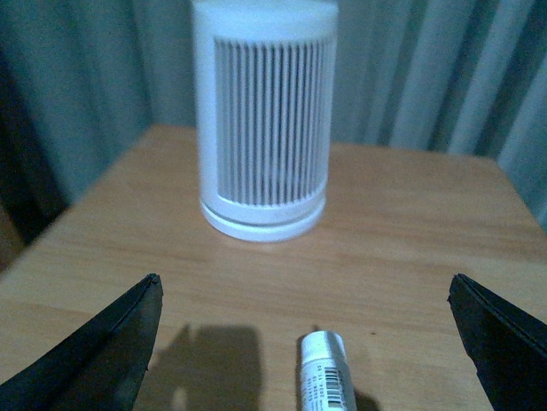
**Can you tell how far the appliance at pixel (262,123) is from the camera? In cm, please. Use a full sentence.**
Seen from the camera, the appliance at pixel (262,123) lies at a depth of 26.0 centimeters.

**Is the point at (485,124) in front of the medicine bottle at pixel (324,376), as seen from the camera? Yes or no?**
No

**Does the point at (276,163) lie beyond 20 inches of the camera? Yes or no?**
No

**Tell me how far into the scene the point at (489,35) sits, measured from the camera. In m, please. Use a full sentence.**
From the viewpoint of this photo, the point at (489,35) is 0.465 meters away.

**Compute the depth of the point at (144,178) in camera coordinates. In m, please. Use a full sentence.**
Looking through the camera, the point at (144,178) is about 0.387 meters away.

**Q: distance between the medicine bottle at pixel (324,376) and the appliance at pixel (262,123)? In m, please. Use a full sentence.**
distance from the medicine bottle at pixel (324,376) to the appliance at pixel (262,123) is roughly 0.172 meters

